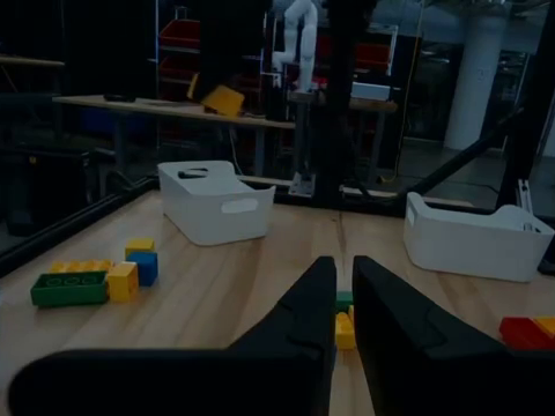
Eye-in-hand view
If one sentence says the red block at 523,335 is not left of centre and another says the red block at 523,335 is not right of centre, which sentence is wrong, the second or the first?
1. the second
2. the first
1
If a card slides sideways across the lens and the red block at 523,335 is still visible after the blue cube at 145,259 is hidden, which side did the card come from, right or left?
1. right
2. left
2
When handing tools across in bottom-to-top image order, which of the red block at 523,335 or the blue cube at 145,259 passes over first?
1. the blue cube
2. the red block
2
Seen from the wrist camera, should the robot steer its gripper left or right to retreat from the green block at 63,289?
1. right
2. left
1
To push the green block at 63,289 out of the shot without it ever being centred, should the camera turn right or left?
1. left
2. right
2
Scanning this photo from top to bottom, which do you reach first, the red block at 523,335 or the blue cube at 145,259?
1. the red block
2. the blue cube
2
